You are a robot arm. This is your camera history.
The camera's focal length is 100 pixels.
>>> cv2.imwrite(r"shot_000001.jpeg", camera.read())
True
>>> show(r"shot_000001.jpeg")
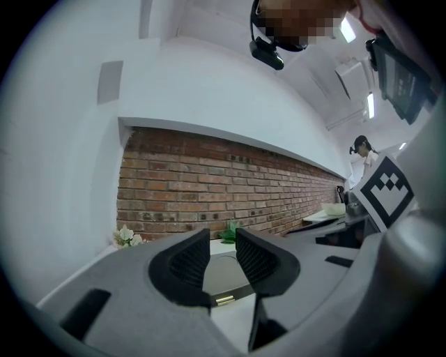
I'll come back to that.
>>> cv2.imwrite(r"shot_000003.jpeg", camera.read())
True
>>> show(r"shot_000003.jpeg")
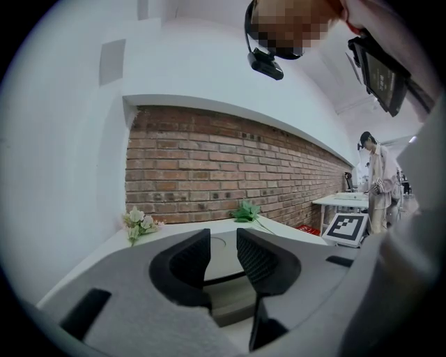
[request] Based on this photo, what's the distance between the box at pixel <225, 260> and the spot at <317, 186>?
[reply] 1.477 m
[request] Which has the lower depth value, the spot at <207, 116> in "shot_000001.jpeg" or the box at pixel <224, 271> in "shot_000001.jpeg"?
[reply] The box at pixel <224, 271> in "shot_000001.jpeg"
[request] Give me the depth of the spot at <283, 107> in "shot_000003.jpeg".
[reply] 0.699 m
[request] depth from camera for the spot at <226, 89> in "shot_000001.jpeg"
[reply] 0.702 m
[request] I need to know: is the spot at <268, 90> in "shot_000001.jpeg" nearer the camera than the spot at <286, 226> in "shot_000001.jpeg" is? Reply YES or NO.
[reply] NO
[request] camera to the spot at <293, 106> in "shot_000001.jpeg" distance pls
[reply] 1.237 m
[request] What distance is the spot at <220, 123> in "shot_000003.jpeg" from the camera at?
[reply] 0.658 m
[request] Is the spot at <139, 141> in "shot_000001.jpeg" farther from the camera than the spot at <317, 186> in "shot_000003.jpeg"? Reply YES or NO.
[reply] NO
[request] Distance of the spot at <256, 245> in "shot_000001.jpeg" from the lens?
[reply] 0.069 m
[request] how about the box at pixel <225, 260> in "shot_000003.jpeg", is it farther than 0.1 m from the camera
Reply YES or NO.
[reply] YES
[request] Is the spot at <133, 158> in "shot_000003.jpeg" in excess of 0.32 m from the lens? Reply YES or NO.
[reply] YES
